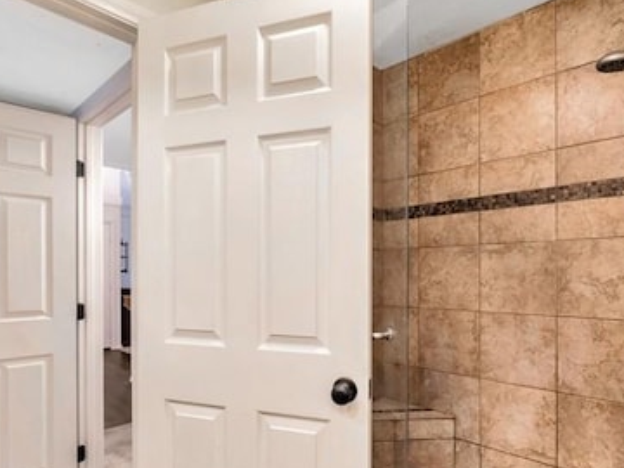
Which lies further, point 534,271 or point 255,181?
point 534,271

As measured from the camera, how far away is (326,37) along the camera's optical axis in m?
1.27

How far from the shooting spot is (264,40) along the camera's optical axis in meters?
1.34

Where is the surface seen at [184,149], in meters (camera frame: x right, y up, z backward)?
(-0.39, 0.25, -1.41)

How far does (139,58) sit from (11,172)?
1.21 meters

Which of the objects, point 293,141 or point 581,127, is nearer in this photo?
point 293,141

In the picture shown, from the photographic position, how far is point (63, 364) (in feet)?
7.55

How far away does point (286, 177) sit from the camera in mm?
1279

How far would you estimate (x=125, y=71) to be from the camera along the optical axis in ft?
6.96

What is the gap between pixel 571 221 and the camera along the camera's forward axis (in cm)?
192

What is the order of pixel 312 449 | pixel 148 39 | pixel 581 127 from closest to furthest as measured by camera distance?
pixel 312 449
pixel 148 39
pixel 581 127

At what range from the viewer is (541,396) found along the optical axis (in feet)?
6.32

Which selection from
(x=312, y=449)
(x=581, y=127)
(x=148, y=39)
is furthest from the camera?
(x=581, y=127)

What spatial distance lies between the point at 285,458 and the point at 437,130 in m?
1.87

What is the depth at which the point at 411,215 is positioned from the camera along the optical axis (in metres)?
2.55

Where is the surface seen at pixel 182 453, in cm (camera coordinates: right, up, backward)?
(-40, -69, -132)

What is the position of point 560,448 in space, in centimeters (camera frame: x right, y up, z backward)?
(109, -94, -184)

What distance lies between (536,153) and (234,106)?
56.9 inches

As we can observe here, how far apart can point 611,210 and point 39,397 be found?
2.82m

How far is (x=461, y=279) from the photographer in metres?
2.27

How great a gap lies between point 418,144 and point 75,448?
2506mm

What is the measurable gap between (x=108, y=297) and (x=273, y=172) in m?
5.08
